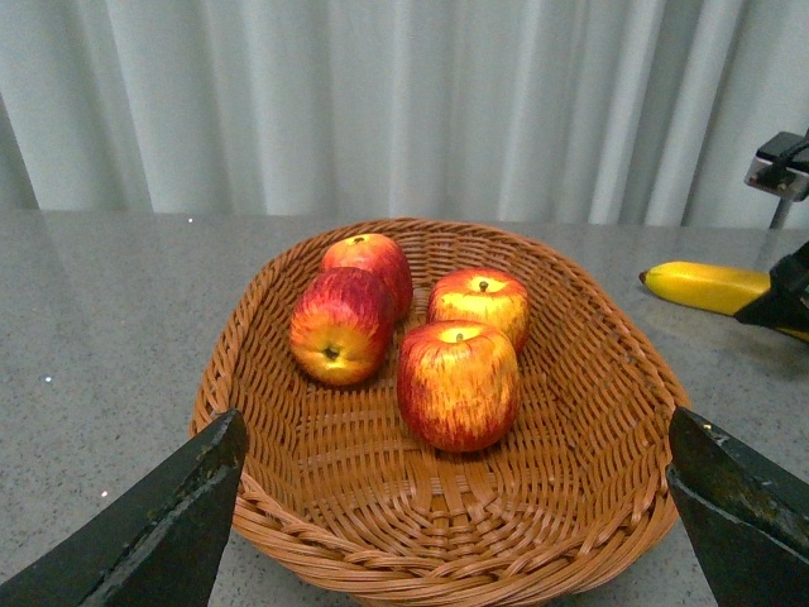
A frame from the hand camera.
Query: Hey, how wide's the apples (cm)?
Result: About 6.5 centimetres across.
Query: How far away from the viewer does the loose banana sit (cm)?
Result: The loose banana sits about 44.2 centimetres away.
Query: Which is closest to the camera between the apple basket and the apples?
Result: Looks like the apples.
